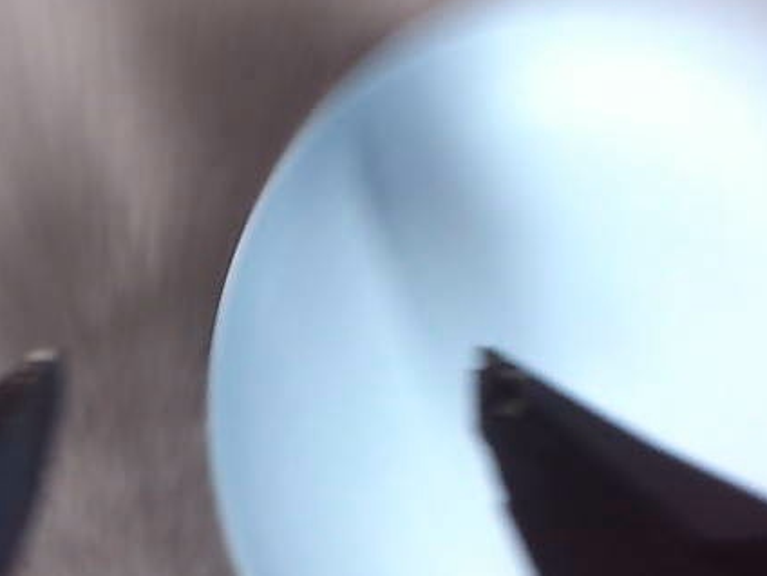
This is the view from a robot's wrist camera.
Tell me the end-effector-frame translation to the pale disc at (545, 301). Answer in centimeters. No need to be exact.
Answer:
Move the gripper 8cm right, 4cm down and 10cm forward.
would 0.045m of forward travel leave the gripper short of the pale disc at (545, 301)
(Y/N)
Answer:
Y
